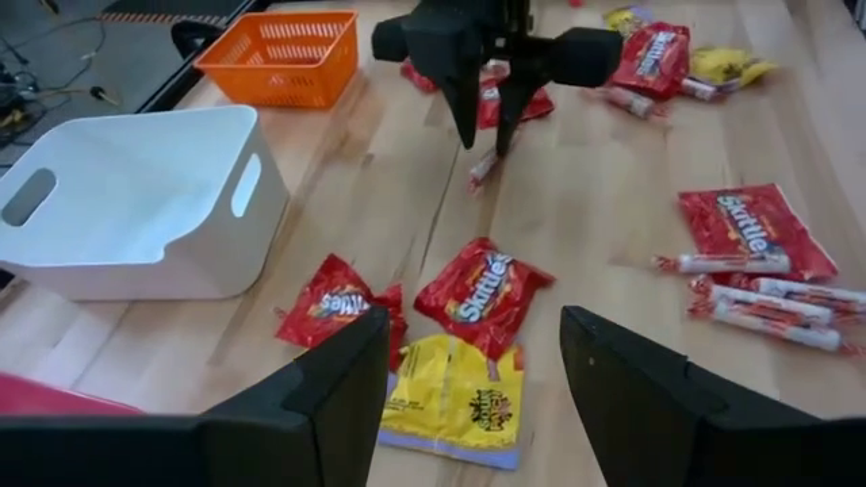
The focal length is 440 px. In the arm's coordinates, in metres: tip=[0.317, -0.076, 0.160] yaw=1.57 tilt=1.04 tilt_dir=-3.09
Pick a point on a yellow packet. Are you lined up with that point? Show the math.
Yellow packet: at (447, 403)
Spot straight below the gripper: (485, 476)
Offset right in the picture: about -0.020 m
Offset up in the picture: about 0.037 m
Picture right, in the arm's axes = (cos(yaw), sin(yaw)) = (cos(1.57), sin(1.57)) = (0.001, 1.000)
Picture up, in the arm's axes = (-sin(yaw), cos(yaw)) = (-1.000, 0.001)
Move = offset right * picture right + offset up * picture up = -0.020 * (0.001, 1.000) + 0.037 * (-1.000, 0.001) = (-0.037, -0.020) m
Target = tip + move = (0.317, -0.076) + (-0.037, -0.020) = (0.280, -0.096) m
Distance to move = sqrt((-0.037)^2 + (-0.020)^2) = 0.042 m
Lined up (within 0.02 m)? 0.042 >= 0.02, so no
